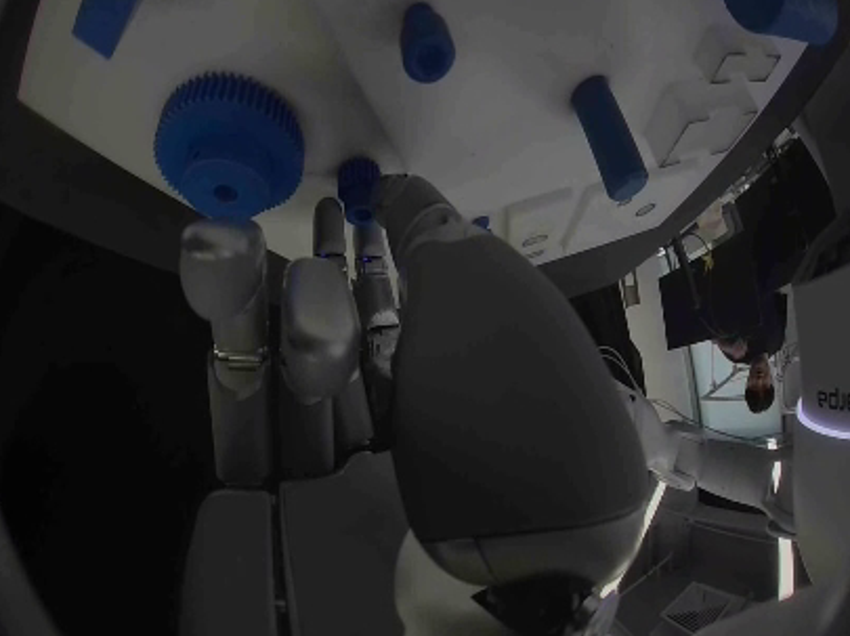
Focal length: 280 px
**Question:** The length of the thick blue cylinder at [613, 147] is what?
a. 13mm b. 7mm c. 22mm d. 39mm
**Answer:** d.

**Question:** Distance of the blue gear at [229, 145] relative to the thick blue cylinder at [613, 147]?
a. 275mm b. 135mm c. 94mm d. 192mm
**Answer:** b.

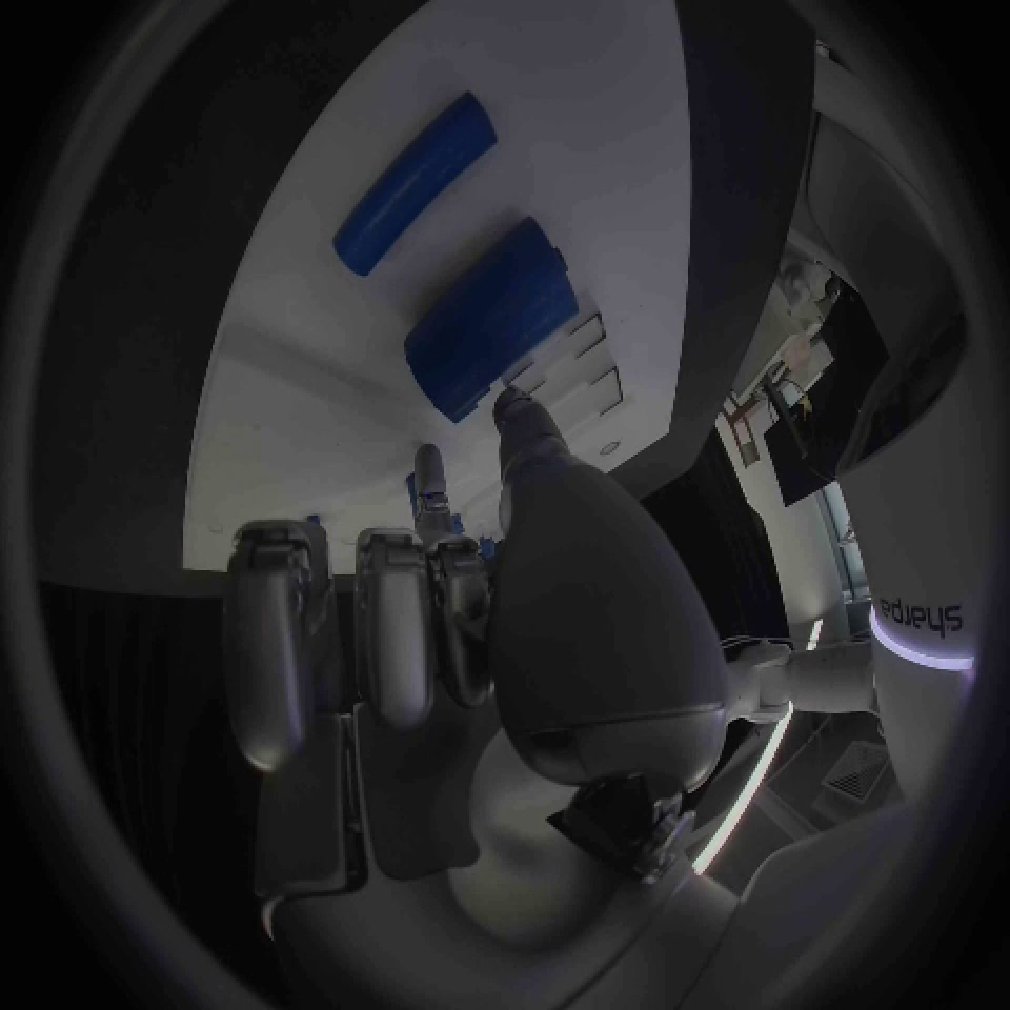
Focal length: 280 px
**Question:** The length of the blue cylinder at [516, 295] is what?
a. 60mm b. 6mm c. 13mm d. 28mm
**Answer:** a.

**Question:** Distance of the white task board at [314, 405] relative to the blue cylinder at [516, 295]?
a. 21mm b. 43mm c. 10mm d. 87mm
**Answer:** d.

